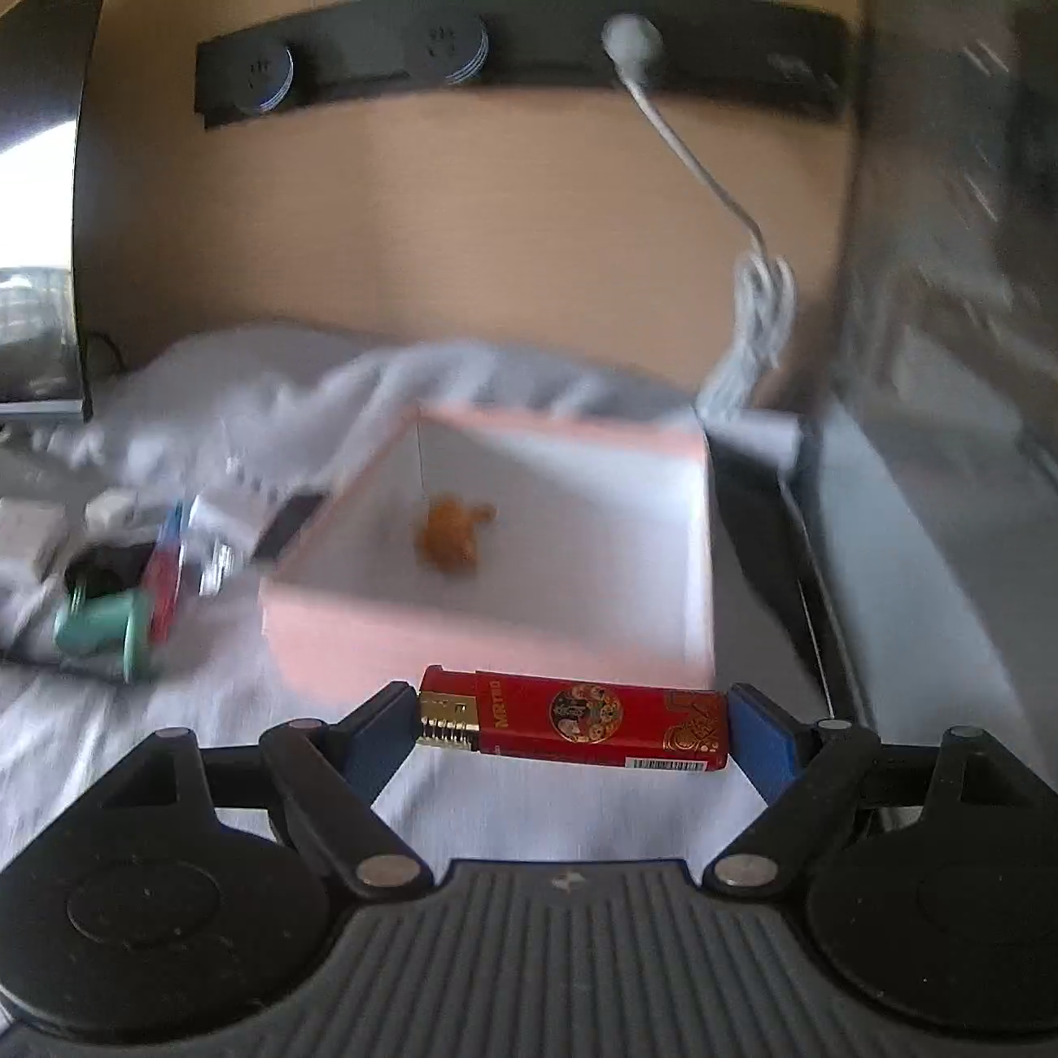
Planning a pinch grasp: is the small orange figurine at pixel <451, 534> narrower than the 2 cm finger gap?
Nope
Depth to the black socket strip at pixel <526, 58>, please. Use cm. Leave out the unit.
29.7
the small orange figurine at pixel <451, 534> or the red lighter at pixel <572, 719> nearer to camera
red lighter
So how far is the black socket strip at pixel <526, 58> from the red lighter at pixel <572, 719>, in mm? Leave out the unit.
400
